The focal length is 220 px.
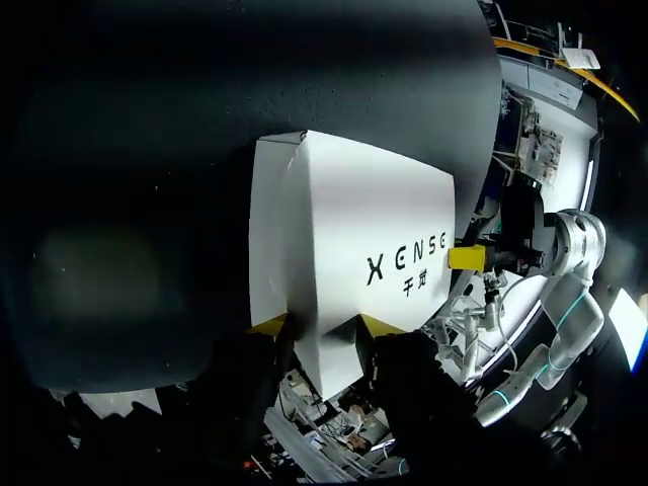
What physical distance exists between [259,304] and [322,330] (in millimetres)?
55

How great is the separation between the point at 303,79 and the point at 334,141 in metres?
0.06

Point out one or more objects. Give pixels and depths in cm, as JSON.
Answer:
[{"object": "box", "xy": [375, 212], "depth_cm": 10.2}]

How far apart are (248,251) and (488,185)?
449.5 cm

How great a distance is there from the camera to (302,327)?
0.10m

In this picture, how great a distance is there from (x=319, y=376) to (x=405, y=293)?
0.08 meters

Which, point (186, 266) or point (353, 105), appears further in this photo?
point (353, 105)

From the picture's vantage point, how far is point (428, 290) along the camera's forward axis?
170mm

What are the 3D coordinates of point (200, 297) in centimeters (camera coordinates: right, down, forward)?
(-8.2, 3.9, 11.9)

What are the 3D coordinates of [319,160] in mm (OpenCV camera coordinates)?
(-2, -29, 77)

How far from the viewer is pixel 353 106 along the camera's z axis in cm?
12.7

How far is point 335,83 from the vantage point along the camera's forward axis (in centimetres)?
11.0

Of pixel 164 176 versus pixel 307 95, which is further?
pixel 307 95

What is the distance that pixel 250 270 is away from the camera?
0.13 meters

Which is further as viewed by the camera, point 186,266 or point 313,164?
point 186,266

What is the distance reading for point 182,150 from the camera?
7.9cm

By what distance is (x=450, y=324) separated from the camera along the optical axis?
1.65m

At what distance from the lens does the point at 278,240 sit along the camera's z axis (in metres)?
0.10
